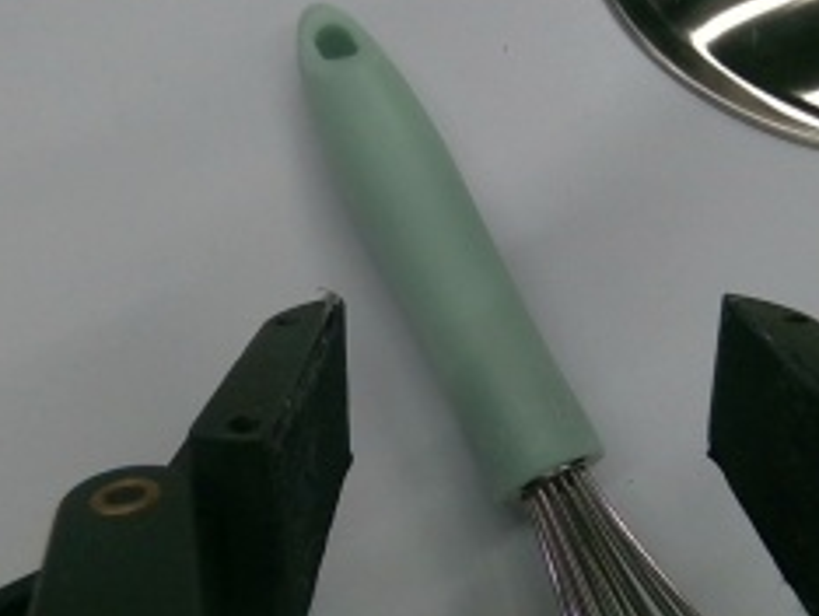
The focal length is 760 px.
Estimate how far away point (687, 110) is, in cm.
19.1
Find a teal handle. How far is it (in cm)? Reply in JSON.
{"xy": [526, 425], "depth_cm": 13.6}
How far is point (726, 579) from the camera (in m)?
0.149
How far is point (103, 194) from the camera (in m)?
0.177
